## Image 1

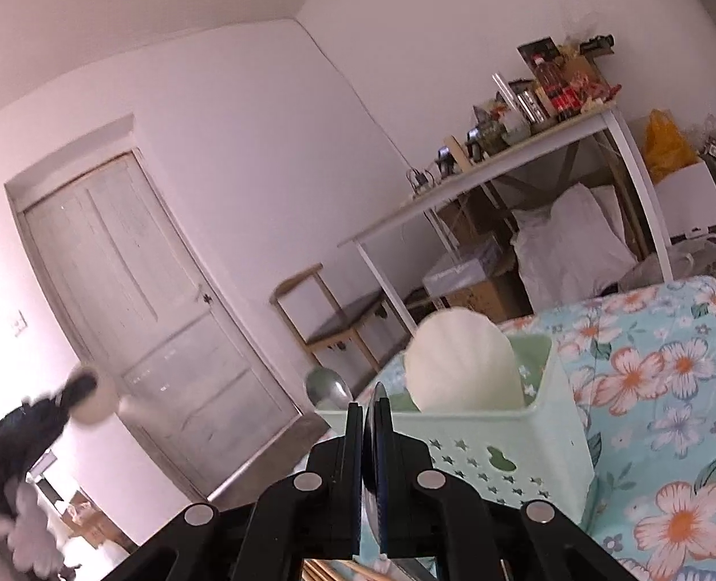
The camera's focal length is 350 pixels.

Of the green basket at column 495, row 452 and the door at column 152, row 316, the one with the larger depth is the door.
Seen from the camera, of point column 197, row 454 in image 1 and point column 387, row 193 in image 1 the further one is point column 387, row 193 in image 1.
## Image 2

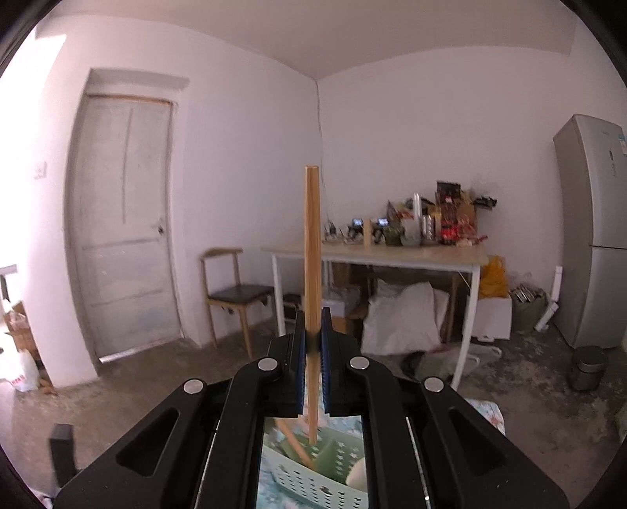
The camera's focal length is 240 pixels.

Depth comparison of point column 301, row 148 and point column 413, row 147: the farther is point column 301, row 148.
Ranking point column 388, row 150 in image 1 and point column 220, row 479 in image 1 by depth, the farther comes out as point column 388, row 150 in image 1.
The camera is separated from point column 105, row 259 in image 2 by 4.0 feet.
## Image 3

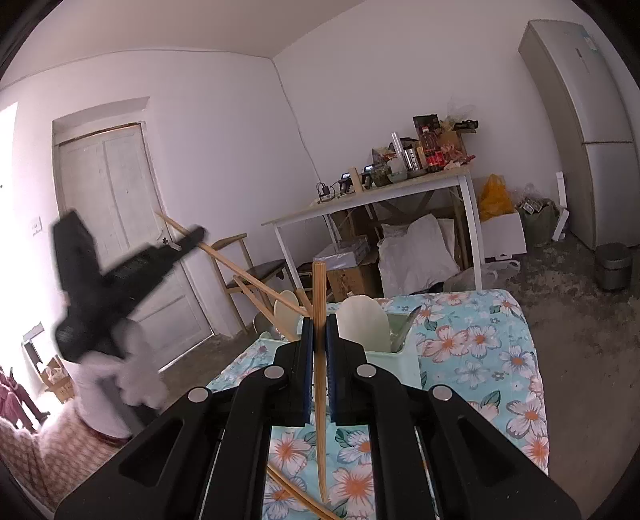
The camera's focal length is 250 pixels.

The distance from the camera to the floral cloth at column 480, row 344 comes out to 1.0 feet.
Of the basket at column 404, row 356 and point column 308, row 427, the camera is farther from point column 308, row 427.
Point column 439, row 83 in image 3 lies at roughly 4.8 feet from the camera.
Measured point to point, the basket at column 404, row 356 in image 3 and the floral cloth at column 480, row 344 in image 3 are 0.6 feet apart.
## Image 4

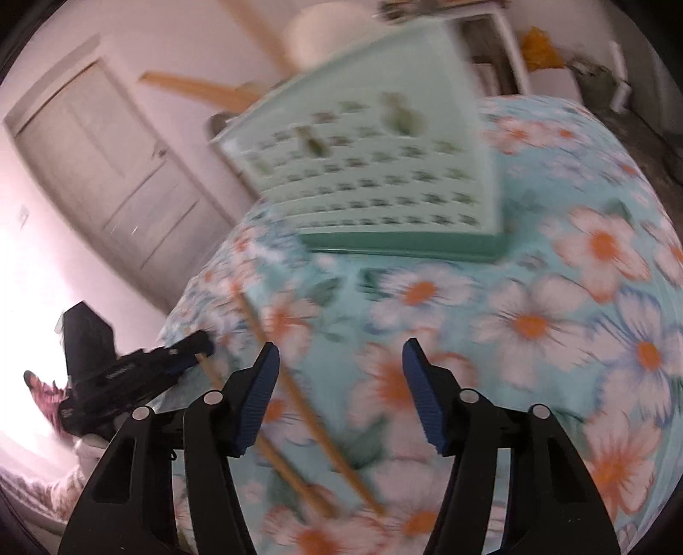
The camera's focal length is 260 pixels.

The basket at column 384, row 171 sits 0.4 feet from the camera.
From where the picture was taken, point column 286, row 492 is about 0.4 feet away.
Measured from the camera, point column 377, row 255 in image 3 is 4.9 feet away.
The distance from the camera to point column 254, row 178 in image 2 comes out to 6.4 feet.
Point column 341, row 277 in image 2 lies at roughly 6.4 feet from the camera.
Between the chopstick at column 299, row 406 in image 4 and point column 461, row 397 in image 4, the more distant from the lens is the chopstick at column 299, row 406 in image 4.
